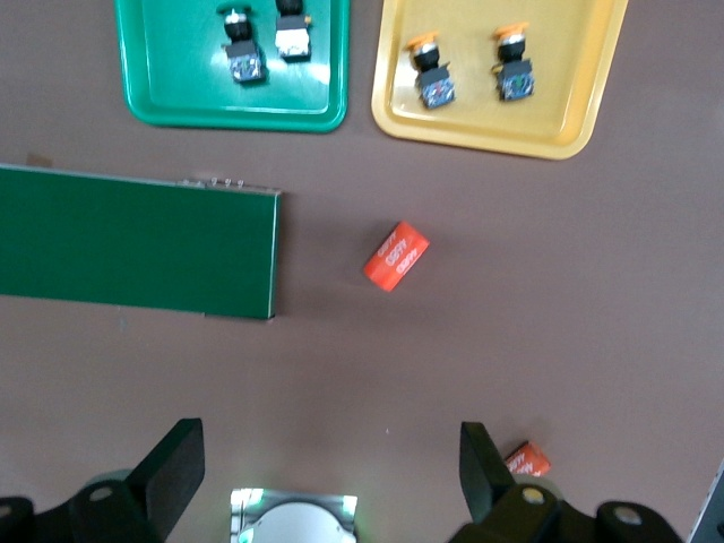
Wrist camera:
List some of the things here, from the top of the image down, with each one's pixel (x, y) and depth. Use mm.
- yellow tray: [571, 43]; 510 mm
- green tray: [174, 65]; 507 mm
- orange push button switch: [405, 244]; 543 mm

